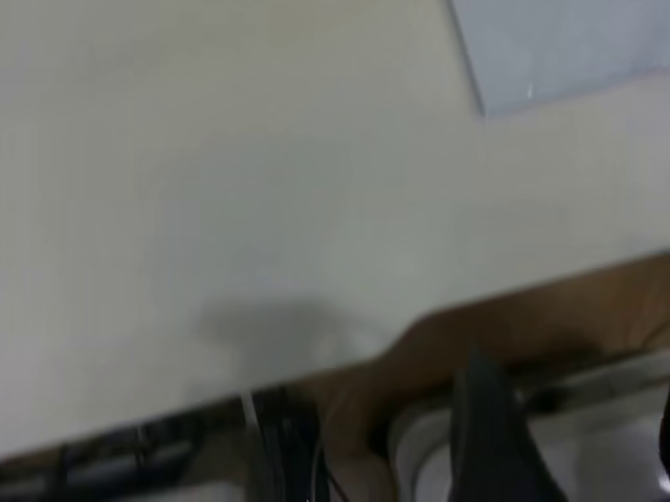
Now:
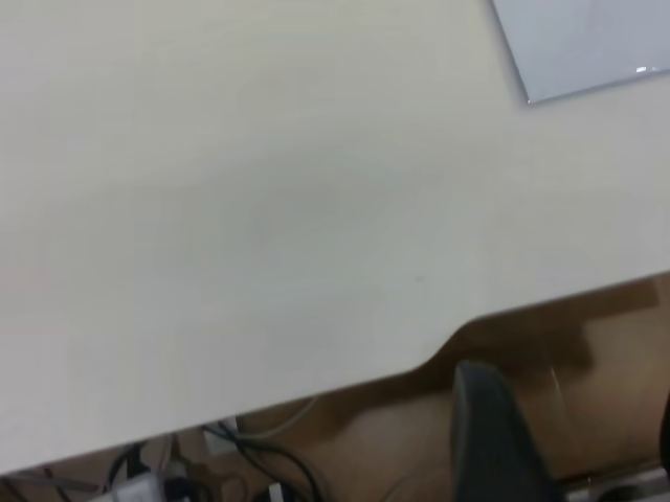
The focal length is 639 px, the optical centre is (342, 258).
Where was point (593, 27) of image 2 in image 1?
[545, 31]
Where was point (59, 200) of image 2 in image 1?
[34, 216]
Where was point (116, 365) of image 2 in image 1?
[107, 371]
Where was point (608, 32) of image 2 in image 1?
[560, 36]
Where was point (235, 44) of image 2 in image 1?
[195, 49]
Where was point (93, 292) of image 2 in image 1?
[78, 305]
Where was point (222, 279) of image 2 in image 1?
[198, 290]
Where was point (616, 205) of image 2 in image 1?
[554, 212]
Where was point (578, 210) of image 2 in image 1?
[521, 217]
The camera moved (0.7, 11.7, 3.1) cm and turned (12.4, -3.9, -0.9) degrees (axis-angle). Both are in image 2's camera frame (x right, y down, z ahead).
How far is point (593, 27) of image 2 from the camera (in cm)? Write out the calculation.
In image 1: (545, 31)
Lens distortion: small
Corrected for the turn = (545, 31) rotated by (-12.4, 3.9, 0.9) degrees = (585, 178)
Shift in y = 178 - 27 = 151 px
Pixels from centre = 178 - 258 = -80 px
Depth = (focal length * move down - pixels from centre * move ahead) / shift = (639 * 11.7 - (-80) * 3.1) / 151 = (7476.3 - (-248)) / 151 = 7724.3 / 151 = 51.2 cm
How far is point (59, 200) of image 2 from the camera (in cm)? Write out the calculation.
In image 1: (34, 216)
Lens distortion: small
Corrected for the turn = (34, 216) rotated by (-12.4, 3.9, 0.9) degrees = (83, 350)
Shift in y = 350 - 200 = 150 px
Pixels from centre = 350 - 258 = 92 px
Depth = (focal length * move down - pixels from centre * move ahead) / shift = (639 * 11.7 - 92 * 3.1) / 150 = (7476.3 - 285.2) / 150 = 7191.1 / 150 = 47.9 cm
